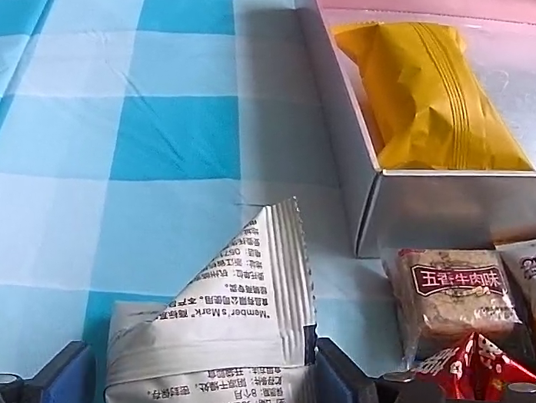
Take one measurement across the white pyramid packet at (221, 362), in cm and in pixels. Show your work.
True size ≈ 4.8 cm
Edge pixels: (106, 379), (312, 349)
Apparent size = √((312 − 106)² + (379 − 349)²) = 208 px
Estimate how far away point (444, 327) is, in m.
0.173
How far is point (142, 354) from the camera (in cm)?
12.5
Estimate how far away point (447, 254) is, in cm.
19.2
